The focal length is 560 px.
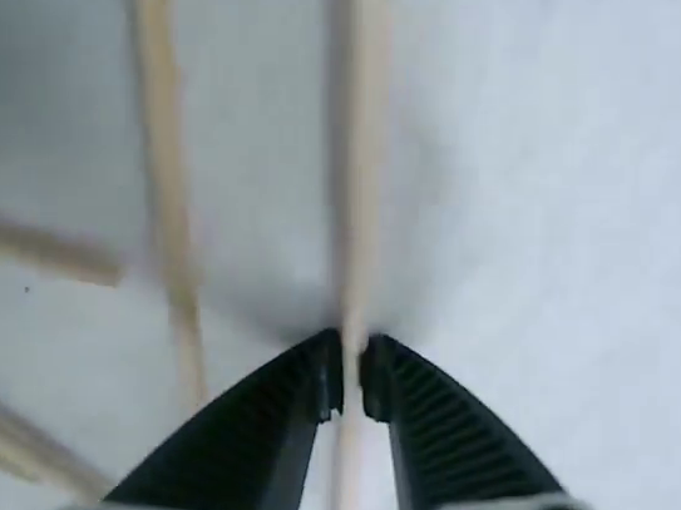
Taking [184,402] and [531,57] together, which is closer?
[531,57]

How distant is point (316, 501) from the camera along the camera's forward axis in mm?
157

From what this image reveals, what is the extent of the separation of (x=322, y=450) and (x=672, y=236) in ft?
0.320

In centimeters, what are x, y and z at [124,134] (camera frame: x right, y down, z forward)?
(-4.2, -2.4, 11.5)

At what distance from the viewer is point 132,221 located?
12.3 centimetres

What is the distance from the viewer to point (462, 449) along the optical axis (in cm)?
9.1

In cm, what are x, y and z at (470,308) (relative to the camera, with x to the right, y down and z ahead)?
(2.9, 1.2, 12.4)

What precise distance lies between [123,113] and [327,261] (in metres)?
0.050

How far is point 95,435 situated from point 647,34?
0.507 ft

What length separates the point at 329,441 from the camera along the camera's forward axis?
0.147 meters

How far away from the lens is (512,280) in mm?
120

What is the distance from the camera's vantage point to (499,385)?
0.132m

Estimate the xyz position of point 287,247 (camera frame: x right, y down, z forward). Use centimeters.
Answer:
(-1.1, -0.2, 12.2)

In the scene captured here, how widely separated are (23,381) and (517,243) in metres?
0.124

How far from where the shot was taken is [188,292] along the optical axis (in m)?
0.129

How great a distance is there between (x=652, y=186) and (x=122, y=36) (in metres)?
0.104

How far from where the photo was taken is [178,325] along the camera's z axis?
0.133 meters

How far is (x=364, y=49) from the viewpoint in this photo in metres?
0.104
